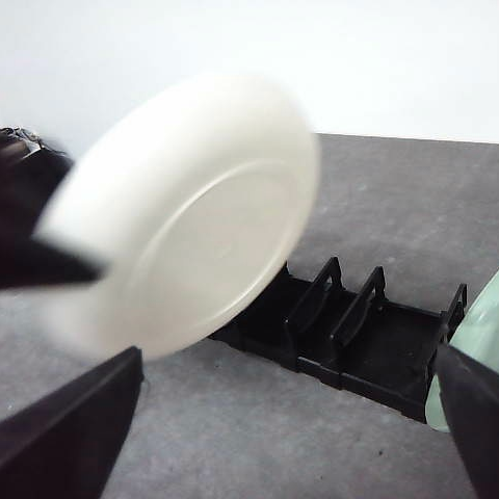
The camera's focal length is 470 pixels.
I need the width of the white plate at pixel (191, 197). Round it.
approx. 8 inches
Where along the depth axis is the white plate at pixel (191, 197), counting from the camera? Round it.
approx. 10 inches
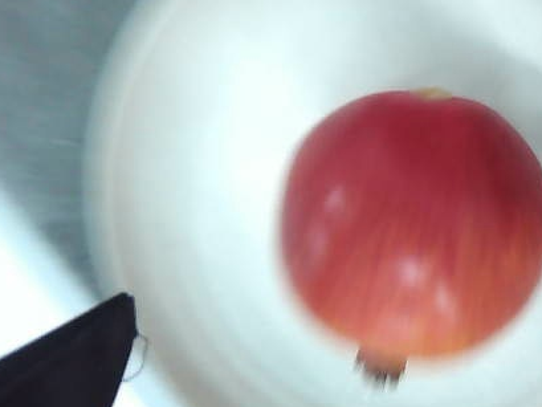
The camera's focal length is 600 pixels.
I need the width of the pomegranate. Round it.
approx. 3 inches
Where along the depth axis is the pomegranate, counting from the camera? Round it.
approx. 5 inches
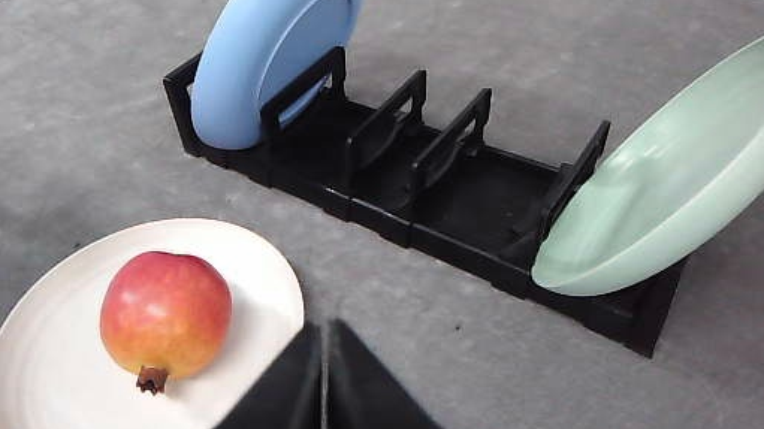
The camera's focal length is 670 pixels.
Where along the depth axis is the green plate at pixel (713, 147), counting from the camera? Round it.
approx. 16 inches
